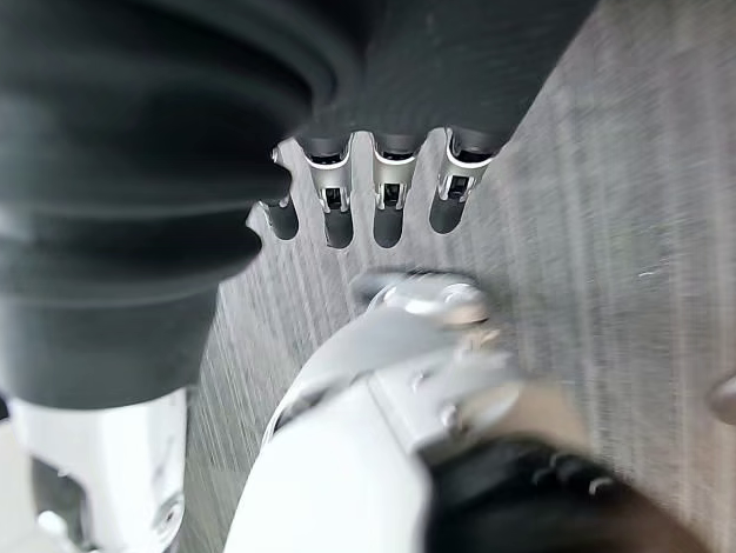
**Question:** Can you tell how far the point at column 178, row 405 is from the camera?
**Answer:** 0.084 meters or so.

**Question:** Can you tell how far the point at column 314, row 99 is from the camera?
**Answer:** 0.070 meters or so.

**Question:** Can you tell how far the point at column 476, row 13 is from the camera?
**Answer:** 0.066 meters or so.

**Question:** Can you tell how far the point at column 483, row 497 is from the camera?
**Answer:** 0.149 meters or so.

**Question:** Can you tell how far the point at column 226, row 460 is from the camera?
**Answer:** 0.983 meters or so.

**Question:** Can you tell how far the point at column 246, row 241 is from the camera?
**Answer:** 0.069 meters or so.

